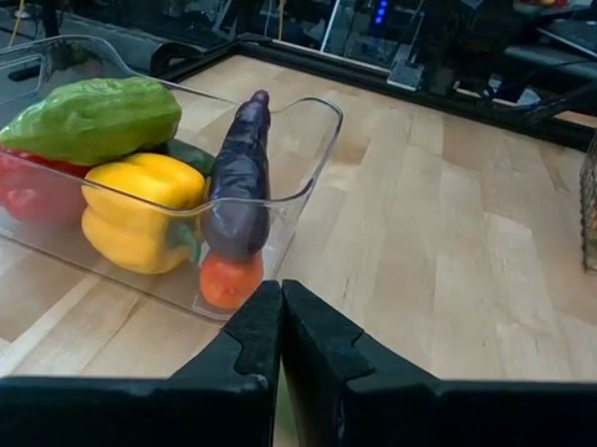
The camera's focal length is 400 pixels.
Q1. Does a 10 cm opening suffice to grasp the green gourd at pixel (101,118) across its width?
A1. Yes.

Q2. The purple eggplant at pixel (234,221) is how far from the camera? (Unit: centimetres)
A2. 22.3 cm.

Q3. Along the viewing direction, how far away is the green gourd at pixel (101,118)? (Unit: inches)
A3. 9.3 in.

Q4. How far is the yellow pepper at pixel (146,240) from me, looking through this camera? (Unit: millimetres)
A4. 243 mm.

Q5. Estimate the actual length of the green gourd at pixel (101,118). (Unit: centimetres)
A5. 11.5 cm.

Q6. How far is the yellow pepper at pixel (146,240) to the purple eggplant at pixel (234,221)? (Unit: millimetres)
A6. 59 mm.

